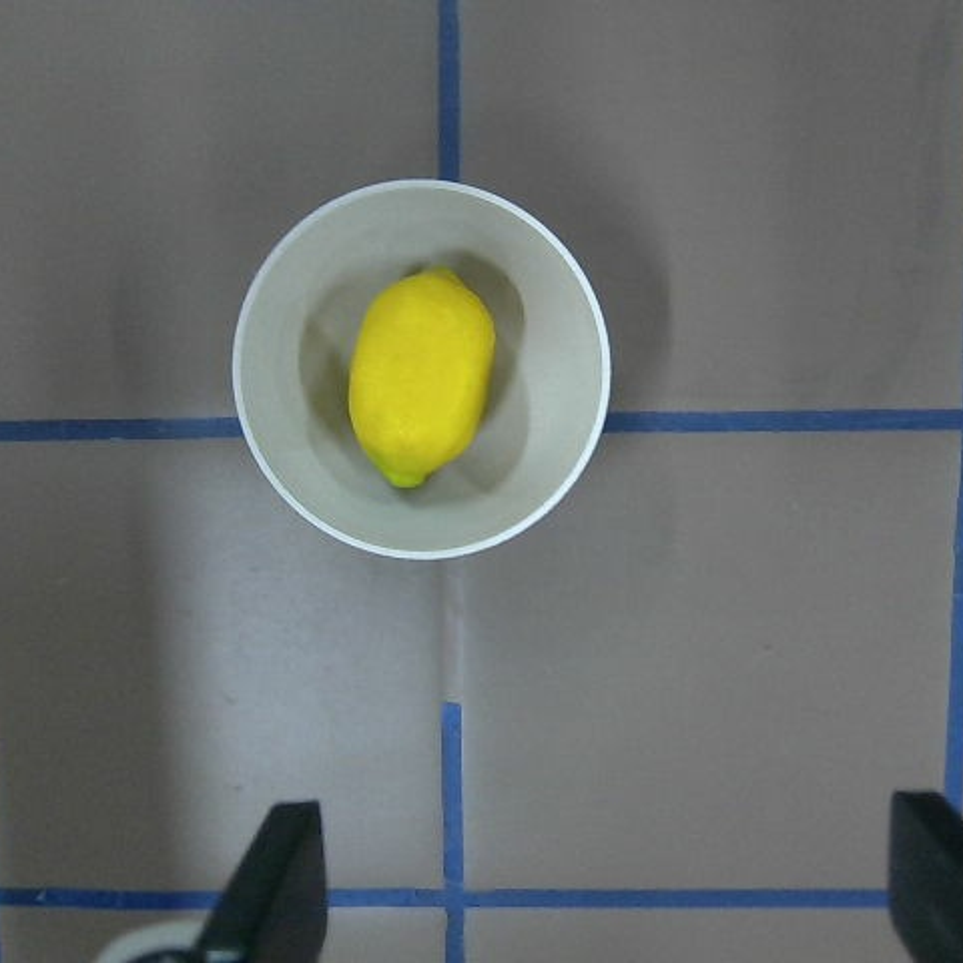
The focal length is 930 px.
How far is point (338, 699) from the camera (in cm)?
45.9
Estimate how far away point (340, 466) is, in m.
0.416
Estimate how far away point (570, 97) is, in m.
0.427
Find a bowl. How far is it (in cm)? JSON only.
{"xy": [382, 231], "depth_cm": 39.2}
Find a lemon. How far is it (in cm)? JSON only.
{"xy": [428, 336], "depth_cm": 38.3}
